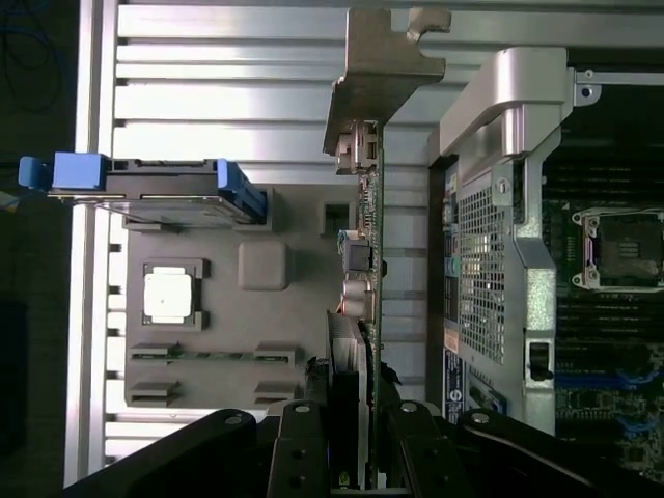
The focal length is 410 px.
<question>Estimate how far from the lens the point at [120, 255] is. [cm]</question>
<answer>38.4</answer>
<question>Estimate how far from the lens the point at [476, 163] is. [cm]</question>
<answer>31.6</answer>
<question>Estimate how far from the lens the point at [427, 19] is. [cm]</question>
<answer>9.9</answer>
<question>Estimate how far from the lens the point at [557, 221] is. [cm]</question>
<answer>36.3</answer>
<question>Estimate how far from the lens the point at [327, 73] is. [cm]</question>
<answer>38.8</answer>
<question>Estimate how far from the lens the point at [464, 106] is. [cm]</question>
<answer>27.2</answer>
<question>Estimate, in the real 3D scene, the distance from the point at [427, 19] to the point at [476, 163]. [cm]</question>
<answer>23.4</answer>
<question>i need the depth for the point at [64, 310]
[cm]</question>
<answer>122.0</answer>
